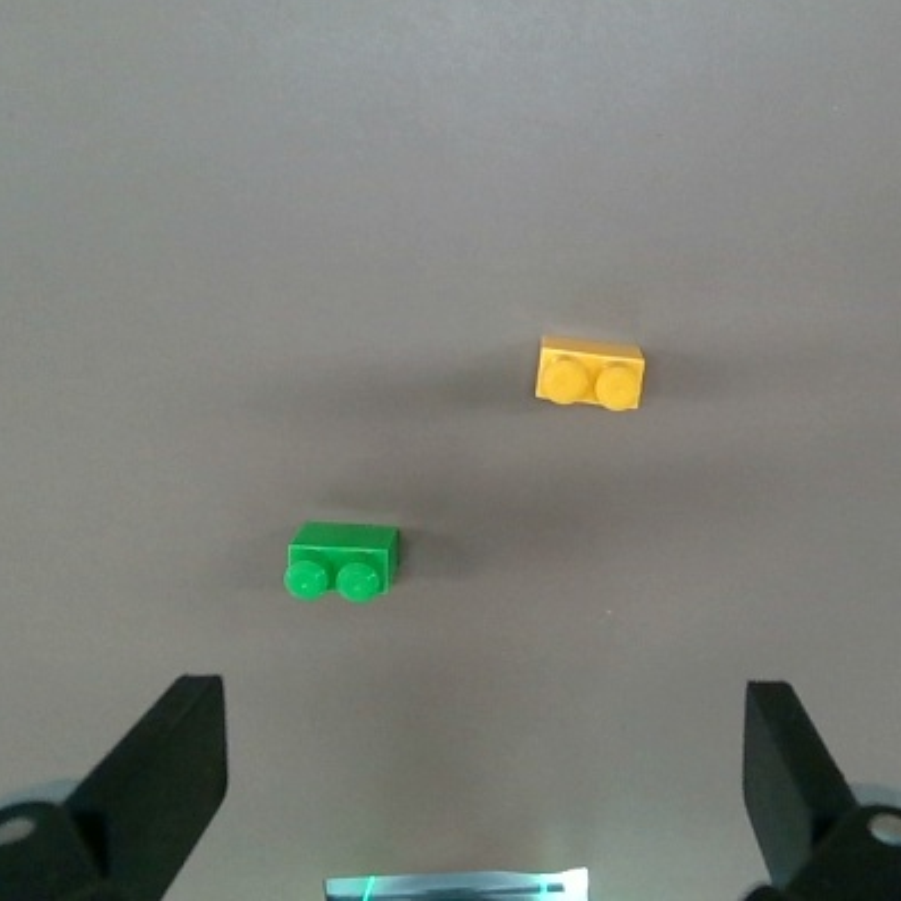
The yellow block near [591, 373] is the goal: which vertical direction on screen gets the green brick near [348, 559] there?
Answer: Up.
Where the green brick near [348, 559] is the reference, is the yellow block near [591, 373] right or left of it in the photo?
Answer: Right.
